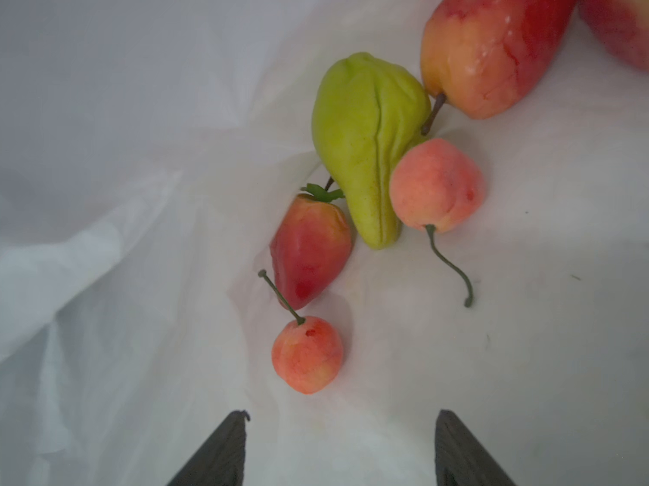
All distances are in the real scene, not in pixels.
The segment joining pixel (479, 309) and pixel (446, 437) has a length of 6.2 centimetres.
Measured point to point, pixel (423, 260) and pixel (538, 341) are 5.6 centimetres apart.
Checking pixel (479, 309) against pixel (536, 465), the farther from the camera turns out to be pixel (479, 309).
